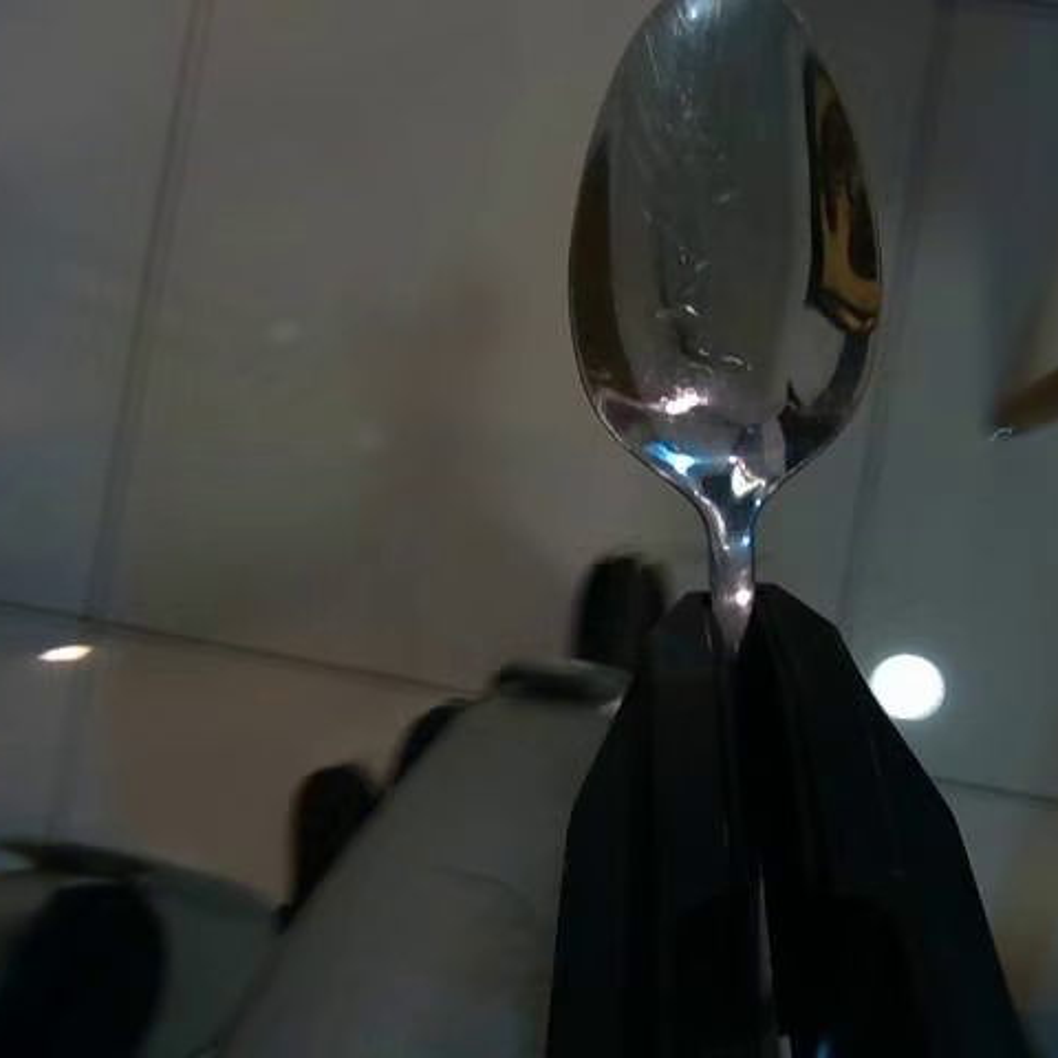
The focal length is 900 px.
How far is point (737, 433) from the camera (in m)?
0.120
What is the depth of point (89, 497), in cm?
71.6
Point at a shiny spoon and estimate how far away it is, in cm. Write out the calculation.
Location: (726, 245)
Opposite edges: (571, 321), (876, 321)
Apparent span = 876 - 571 = 305 px
True span ≈ 4.2 cm
Depth = focal length · true span / apparent span = 900 · 4.2 / 305 = 12.4 cm
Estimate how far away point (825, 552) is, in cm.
64.6
